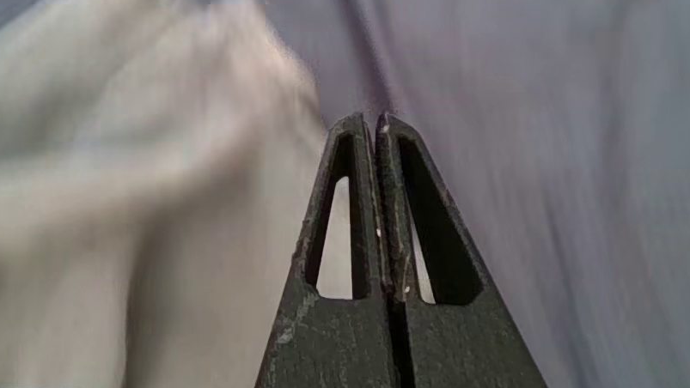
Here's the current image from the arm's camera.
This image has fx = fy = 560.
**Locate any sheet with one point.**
(x=630, y=98)

